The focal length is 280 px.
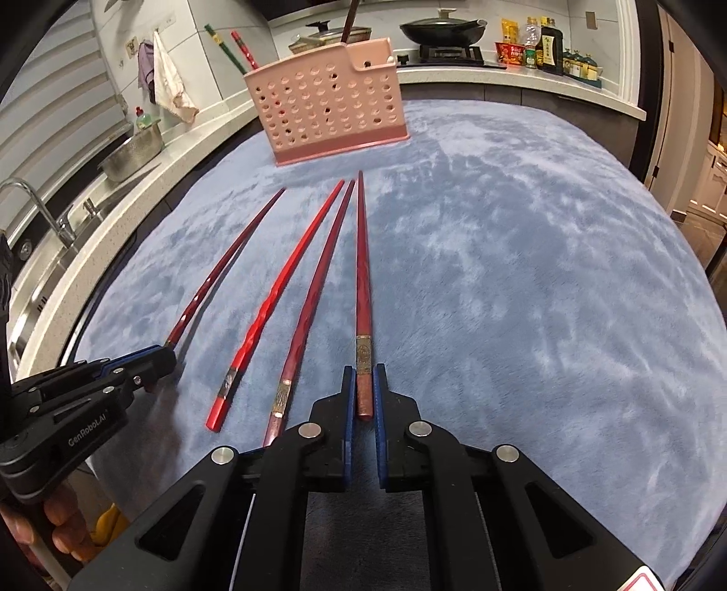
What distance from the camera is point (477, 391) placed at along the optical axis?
0.121 metres

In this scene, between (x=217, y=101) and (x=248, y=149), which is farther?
(x=217, y=101)

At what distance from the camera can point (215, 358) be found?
16.4 centimetres

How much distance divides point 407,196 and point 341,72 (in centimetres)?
18.8

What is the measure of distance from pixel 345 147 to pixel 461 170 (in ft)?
0.533

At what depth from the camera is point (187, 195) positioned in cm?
39.3

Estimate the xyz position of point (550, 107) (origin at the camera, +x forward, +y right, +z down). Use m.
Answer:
(0.559, 0.570, -0.609)

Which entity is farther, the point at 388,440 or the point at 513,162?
the point at 513,162

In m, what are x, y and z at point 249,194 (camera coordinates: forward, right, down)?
(0.298, -0.138, -0.132)

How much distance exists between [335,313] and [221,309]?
0.091 m

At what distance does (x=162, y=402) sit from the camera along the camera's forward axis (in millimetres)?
150

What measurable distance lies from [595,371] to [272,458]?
0.149 m

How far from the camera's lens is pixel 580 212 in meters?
0.172

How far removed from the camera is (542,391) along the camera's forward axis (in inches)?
4.36

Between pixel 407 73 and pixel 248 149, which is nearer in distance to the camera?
pixel 248 149

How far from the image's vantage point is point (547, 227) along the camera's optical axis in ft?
0.557

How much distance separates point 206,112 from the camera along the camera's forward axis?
68.5 centimetres
